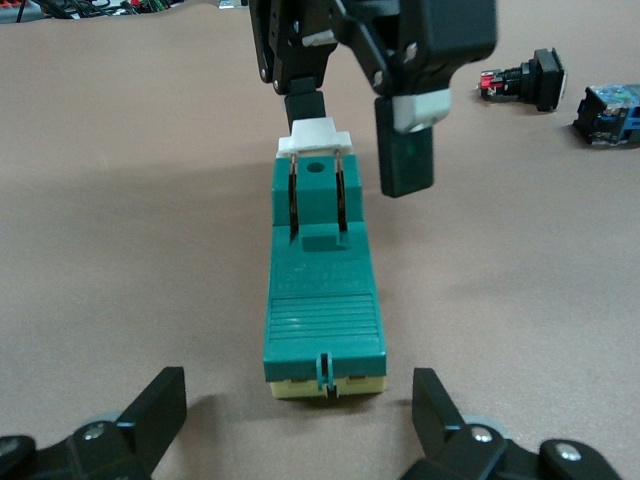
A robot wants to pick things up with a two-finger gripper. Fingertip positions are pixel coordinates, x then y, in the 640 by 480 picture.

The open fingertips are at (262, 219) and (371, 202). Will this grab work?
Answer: Yes

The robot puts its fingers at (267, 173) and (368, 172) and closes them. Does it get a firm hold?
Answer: No

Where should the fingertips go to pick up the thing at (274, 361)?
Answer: [[252, 256], [387, 247]]

